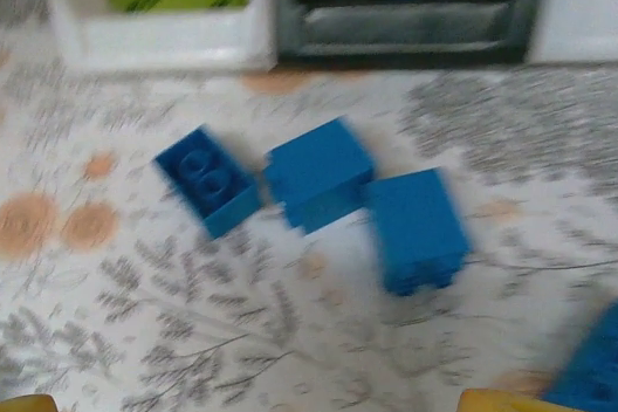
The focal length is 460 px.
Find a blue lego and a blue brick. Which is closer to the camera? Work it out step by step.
Blue lego: pixel (317, 172), depth ≈ 19.7 cm
Blue brick: pixel (219, 190), depth ≈ 22.3 cm
Comparison: 19.7 < 22.3
Answer: blue lego
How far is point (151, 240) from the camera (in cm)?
23.3
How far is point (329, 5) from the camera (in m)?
0.218
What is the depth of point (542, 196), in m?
0.209
